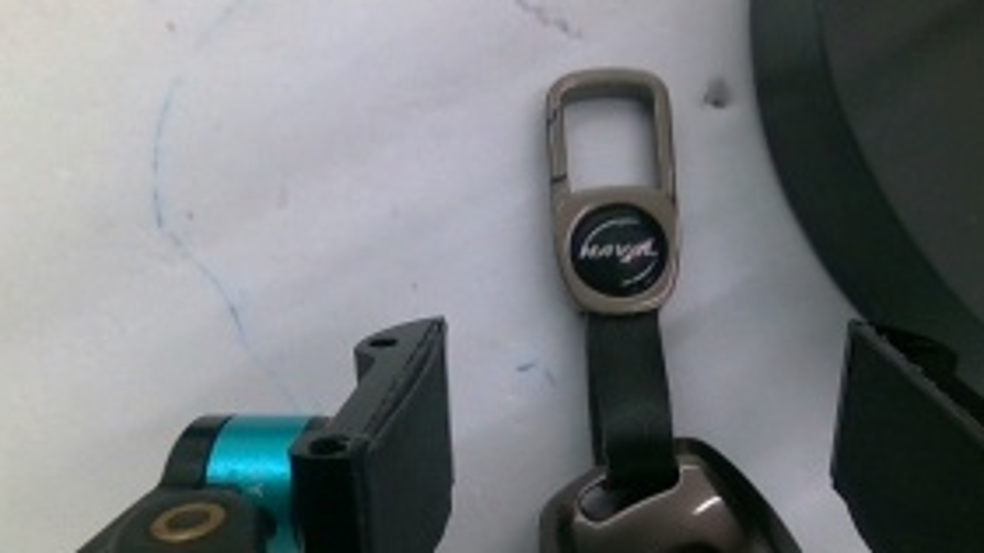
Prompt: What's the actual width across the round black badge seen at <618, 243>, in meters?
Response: 0.015 m

